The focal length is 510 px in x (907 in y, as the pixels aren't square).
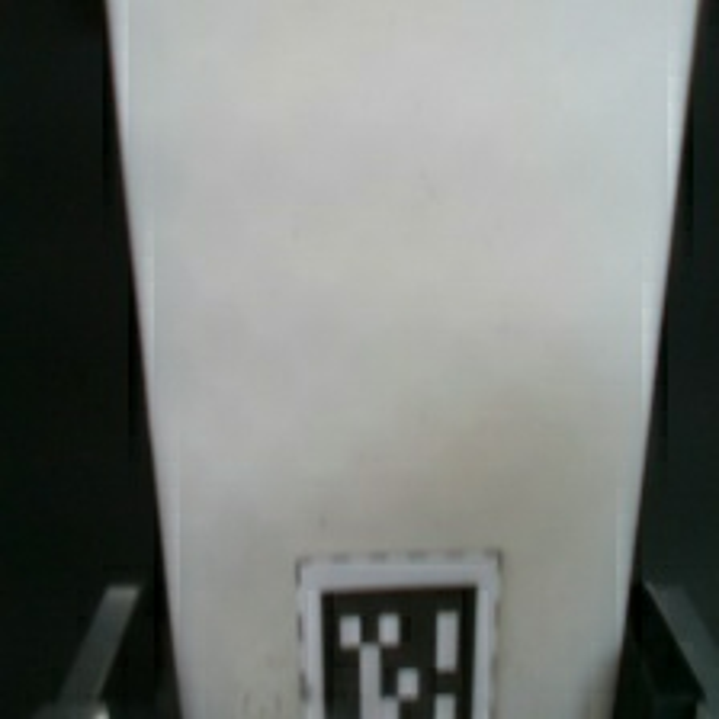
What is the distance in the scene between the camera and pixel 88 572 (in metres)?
0.255

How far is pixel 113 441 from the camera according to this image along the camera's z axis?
9.50 inches

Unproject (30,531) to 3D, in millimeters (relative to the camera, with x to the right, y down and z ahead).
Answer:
(-164, 49, 250)

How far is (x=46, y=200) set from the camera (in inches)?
8.57

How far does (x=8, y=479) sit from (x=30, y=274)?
0.062 m

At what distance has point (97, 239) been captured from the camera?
0.222 m

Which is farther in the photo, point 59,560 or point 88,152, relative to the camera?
point 59,560

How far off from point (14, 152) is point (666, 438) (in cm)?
30.0

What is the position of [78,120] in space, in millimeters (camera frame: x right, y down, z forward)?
(-119, -54, 211)

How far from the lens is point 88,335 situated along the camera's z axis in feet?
0.756

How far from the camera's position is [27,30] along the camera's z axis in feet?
0.668

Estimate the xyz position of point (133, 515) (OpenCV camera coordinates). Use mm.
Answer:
(-113, 45, 250)

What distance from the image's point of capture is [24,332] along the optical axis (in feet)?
0.752

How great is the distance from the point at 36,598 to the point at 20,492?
0.113ft

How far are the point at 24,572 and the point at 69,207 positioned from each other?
113 mm

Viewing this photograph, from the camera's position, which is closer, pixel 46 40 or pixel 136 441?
pixel 46 40

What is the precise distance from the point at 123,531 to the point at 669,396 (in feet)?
0.867

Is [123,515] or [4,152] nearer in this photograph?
[4,152]

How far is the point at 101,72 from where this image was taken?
0.681 feet

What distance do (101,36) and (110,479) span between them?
11.5 cm

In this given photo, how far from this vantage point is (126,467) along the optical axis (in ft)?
0.801
